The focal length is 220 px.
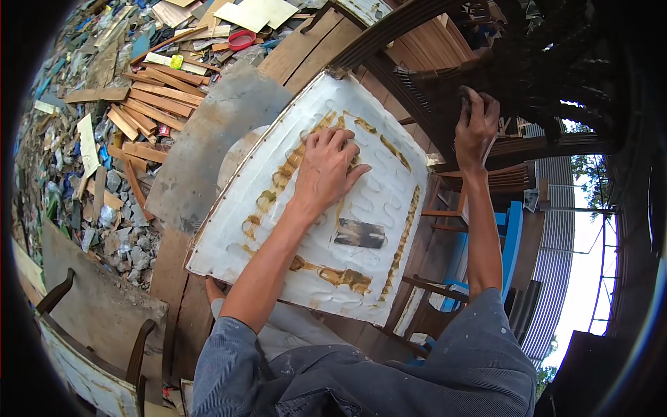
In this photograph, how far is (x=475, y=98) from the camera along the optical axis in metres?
0.250

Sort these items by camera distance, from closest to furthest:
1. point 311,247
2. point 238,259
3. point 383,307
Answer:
point 238,259, point 311,247, point 383,307

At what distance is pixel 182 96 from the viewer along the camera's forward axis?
2.843 feet

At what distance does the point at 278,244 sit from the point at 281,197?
0.254 ft

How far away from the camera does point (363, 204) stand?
1.363 feet

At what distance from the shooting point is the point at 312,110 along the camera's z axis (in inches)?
14.05

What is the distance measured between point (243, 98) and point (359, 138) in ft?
1.662

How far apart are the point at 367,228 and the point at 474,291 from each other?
24.6 centimetres

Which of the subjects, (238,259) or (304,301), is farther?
(304,301)

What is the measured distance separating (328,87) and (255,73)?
48.7cm

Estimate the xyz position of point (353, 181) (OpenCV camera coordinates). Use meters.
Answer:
(0.023, -0.038, 0.359)

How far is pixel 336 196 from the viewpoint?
1.103 feet

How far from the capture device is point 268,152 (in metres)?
0.324

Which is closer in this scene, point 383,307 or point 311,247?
point 311,247

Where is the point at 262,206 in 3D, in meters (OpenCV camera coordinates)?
(-0.117, 0.004, 0.314)

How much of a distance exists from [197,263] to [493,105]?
521 millimetres

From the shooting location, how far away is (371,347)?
65.66 inches

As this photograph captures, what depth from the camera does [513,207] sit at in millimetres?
2041

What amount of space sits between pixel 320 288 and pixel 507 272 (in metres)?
2.479

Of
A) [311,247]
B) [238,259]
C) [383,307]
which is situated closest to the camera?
[238,259]

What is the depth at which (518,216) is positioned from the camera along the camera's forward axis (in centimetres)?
194.5

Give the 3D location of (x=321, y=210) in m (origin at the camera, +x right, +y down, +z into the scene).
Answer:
(-0.026, 0.010, 0.327)
